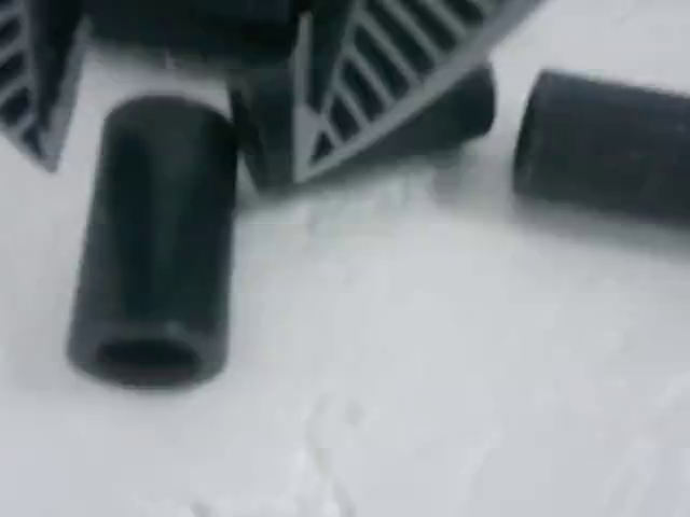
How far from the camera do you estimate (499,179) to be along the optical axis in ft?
0.54

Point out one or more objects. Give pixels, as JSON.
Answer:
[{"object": "black sleeve", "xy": [155, 242]}]
